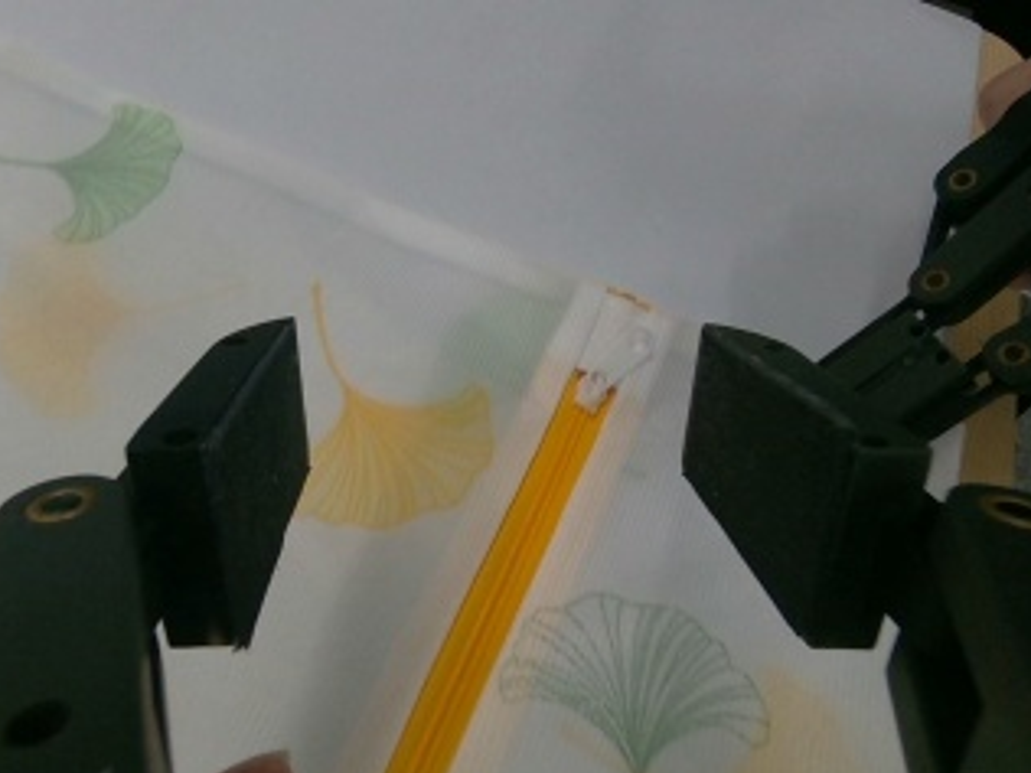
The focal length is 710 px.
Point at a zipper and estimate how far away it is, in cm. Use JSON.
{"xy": [621, 344], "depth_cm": 18.3}
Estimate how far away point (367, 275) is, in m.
0.19
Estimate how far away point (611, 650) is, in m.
0.14
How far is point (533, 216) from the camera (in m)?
0.21
